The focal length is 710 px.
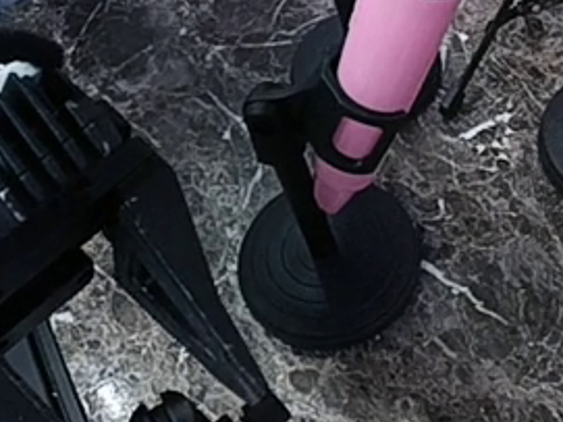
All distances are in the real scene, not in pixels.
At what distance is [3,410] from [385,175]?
1.070 ft

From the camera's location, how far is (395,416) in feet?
1.250

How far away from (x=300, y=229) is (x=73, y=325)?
0.542 feet

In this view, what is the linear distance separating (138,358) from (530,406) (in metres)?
0.237

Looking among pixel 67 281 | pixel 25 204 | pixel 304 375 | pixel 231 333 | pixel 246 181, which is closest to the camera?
pixel 25 204

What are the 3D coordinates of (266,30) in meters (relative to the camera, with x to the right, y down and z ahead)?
(-0.010, -0.144, 0.555)

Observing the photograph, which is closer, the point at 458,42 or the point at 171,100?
the point at 458,42

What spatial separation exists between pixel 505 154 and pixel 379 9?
25.1cm

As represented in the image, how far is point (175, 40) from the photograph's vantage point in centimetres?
57.7

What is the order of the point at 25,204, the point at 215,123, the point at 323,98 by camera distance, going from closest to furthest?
1. the point at 25,204
2. the point at 323,98
3. the point at 215,123

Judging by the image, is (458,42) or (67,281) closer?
(67,281)

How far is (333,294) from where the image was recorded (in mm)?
409

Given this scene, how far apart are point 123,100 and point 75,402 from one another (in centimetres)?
24.5

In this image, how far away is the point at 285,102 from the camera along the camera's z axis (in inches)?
11.69

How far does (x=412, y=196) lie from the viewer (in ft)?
1.469

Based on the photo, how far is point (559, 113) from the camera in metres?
0.434

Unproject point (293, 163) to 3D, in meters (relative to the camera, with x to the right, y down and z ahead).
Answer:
(0.006, -0.022, 0.330)

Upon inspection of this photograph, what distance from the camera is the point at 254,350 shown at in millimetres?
420

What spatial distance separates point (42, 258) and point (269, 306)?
236 millimetres

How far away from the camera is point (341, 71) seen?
266mm

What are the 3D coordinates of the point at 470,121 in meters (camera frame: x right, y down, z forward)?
(0.128, -0.058, 0.466)

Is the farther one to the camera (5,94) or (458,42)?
(458,42)

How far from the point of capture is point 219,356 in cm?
21.1
